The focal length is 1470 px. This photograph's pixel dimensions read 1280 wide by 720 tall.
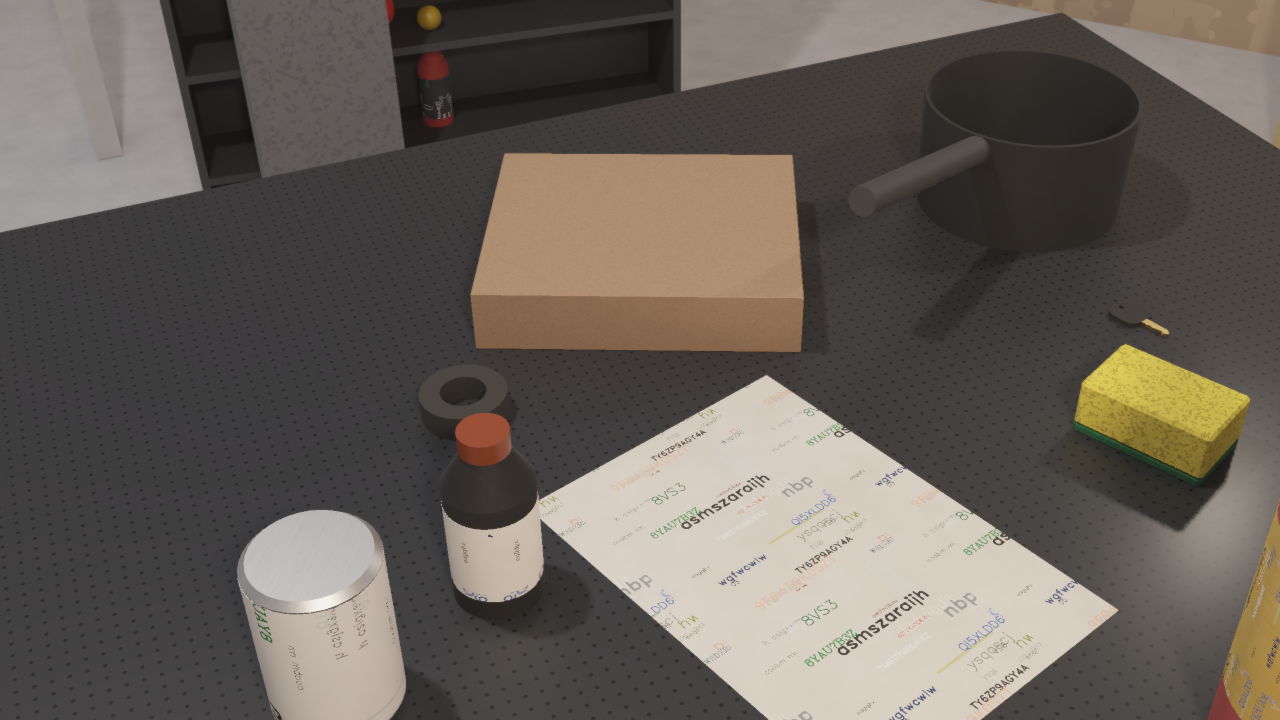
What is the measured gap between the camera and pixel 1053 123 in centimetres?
126.0

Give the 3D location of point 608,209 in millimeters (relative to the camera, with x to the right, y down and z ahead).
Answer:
(-24, -116, 1130)

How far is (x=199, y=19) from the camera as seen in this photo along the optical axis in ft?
7.887

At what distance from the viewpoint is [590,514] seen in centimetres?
92.8

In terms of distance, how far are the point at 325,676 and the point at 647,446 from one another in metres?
0.302

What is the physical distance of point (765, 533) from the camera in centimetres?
91.1

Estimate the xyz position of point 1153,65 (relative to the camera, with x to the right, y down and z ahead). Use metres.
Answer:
(1.089, -0.625, 3.109)

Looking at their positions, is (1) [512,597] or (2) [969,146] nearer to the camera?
(1) [512,597]

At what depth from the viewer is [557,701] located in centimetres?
80.8

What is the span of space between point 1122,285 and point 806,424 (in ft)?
0.993

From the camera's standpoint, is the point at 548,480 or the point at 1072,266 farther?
the point at 1072,266

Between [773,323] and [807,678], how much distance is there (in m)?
0.305

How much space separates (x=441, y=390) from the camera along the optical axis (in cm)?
100.5

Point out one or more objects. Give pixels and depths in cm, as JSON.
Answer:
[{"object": "sponge", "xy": [1161, 414], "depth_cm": 93.4}]

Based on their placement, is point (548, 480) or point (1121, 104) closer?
point (548, 480)

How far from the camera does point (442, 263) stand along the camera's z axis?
3.815 ft

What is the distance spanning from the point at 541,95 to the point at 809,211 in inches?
58.31

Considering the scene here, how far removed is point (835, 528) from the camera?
35.96 inches
